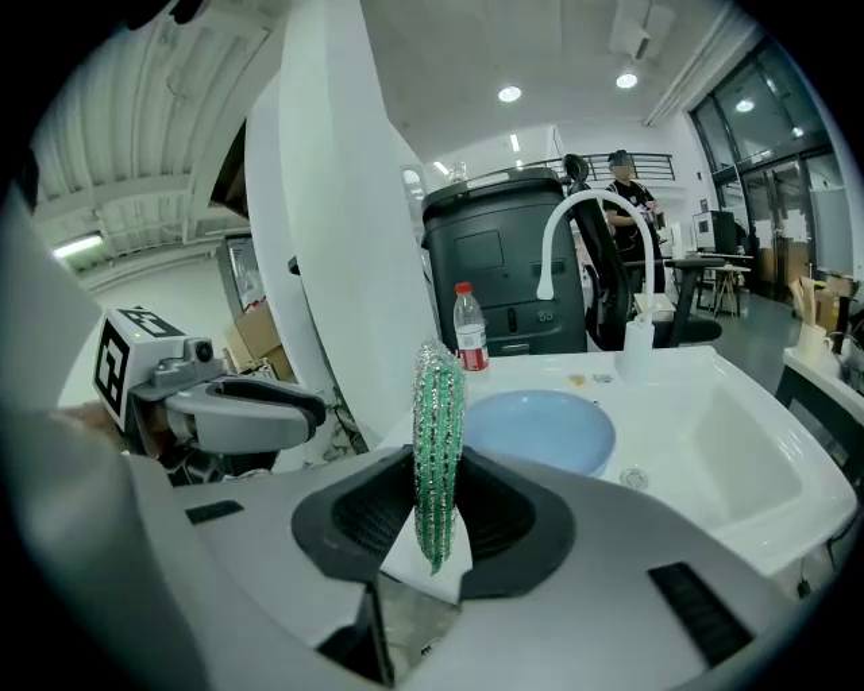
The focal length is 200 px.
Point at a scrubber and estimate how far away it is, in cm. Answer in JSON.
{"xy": [439, 433], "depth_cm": 8.4}
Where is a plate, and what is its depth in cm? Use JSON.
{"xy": [533, 431], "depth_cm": 31.4}
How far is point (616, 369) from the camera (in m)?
0.356
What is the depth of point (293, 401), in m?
0.130
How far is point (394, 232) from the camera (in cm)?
45.0
